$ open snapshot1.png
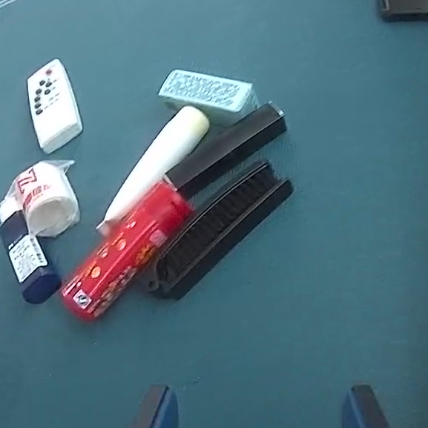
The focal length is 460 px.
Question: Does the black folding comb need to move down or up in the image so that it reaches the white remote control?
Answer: Up.

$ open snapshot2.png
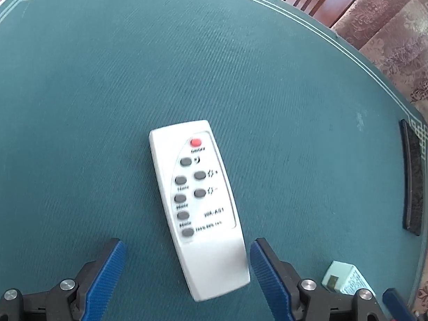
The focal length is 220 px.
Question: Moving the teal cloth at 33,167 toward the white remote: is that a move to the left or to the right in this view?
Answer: Right.

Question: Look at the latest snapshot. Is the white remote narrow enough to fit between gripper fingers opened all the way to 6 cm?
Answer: Yes.

